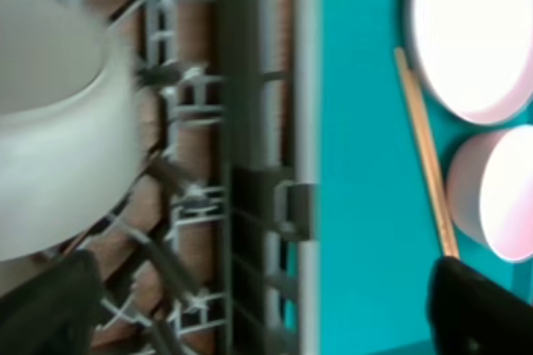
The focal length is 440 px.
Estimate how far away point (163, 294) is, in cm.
28.2
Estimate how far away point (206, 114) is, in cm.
28.7
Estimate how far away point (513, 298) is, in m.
0.073
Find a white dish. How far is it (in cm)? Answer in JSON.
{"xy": [479, 12], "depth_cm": 40.9}
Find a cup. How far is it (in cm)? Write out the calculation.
Location: (503, 186)
Edges: (493, 131), (522, 261)
Apparent size = √((522 - 493)² + (261 - 131)²) = 133 px
True size ≈ 11.9 cm
Distance from the camera = focal length · true size / apparent size = 440 · 11.9 / 133 = 39.4 cm
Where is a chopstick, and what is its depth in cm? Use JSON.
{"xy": [414, 96], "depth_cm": 37.6}
